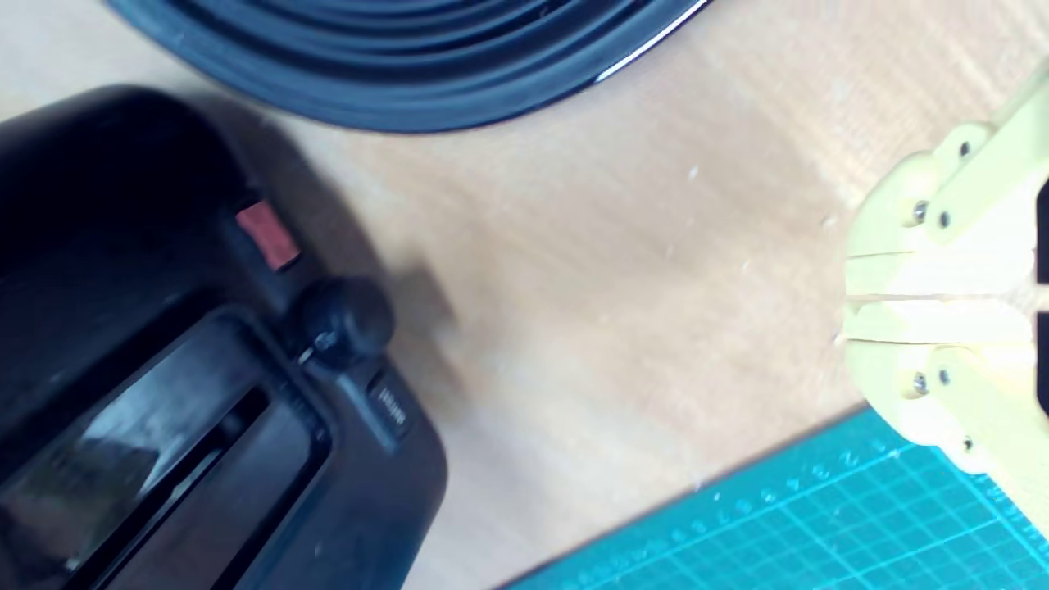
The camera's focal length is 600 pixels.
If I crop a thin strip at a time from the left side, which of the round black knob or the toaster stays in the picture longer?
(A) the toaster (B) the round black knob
B
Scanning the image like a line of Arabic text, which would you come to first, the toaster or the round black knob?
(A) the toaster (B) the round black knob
B
